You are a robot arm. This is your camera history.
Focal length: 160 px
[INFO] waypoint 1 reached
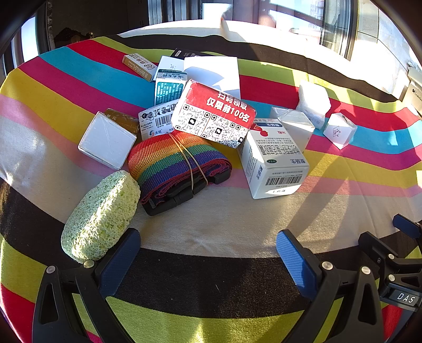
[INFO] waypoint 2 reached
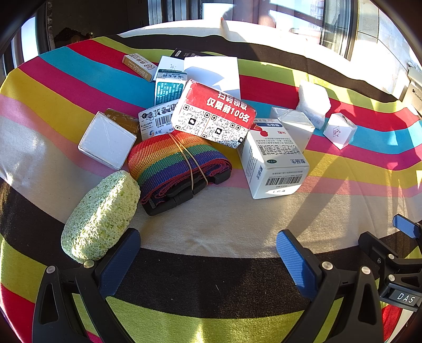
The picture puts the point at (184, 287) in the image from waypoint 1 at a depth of 90 mm.
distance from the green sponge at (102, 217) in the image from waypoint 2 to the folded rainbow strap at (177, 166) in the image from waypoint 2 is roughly 60 mm
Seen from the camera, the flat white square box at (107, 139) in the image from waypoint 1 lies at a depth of 117 mm.
